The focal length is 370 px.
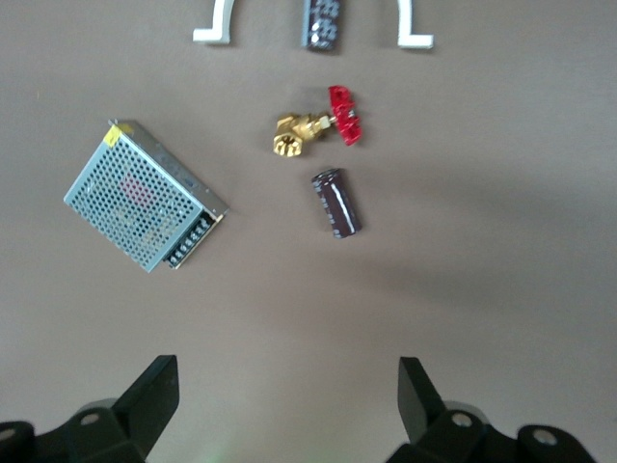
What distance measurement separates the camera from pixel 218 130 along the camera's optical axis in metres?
0.362

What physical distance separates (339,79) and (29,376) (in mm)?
548

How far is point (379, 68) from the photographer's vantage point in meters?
0.327

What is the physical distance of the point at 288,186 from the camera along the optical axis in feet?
1.220

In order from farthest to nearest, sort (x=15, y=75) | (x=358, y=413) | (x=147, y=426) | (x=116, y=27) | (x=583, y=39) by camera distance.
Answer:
1. (x=358, y=413)
2. (x=15, y=75)
3. (x=116, y=27)
4. (x=583, y=39)
5. (x=147, y=426)

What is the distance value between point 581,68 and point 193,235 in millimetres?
380

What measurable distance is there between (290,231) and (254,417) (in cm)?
25.9

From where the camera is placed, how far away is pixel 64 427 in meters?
0.104

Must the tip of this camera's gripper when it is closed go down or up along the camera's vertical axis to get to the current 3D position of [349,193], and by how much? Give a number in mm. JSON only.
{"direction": "up", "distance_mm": 104}

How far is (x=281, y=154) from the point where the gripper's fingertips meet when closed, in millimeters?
244

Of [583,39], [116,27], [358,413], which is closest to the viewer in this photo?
[583,39]

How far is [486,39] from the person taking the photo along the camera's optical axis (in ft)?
1.015

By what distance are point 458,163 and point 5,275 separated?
1.738 feet

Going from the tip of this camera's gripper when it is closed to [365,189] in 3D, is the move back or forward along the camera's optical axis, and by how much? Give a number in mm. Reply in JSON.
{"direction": "forward", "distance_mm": 200}

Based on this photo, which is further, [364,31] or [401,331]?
[401,331]

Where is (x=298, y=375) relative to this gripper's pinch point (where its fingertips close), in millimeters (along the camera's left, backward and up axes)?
(5, -282, -106)

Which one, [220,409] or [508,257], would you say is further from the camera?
[220,409]

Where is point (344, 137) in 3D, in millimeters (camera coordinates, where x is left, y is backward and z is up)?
(-27, -309, 81)

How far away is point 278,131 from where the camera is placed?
0.325 m

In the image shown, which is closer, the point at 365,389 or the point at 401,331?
the point at 401,331

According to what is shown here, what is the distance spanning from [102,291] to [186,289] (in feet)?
0.349

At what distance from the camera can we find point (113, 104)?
36.5cm

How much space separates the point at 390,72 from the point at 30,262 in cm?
45.3

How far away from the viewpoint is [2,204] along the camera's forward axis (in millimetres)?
417

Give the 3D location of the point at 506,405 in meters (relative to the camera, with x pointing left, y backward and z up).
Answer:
(-0.225, -0.426, -0.196)

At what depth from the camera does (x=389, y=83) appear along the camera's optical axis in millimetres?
330

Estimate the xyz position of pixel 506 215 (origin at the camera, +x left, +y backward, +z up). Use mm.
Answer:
(-187, -356, 19)
